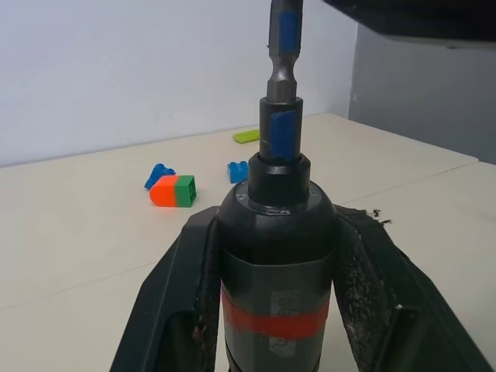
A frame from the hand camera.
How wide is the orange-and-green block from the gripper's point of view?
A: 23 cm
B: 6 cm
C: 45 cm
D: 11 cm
B

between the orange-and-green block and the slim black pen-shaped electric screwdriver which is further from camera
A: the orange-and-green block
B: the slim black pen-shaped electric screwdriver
A

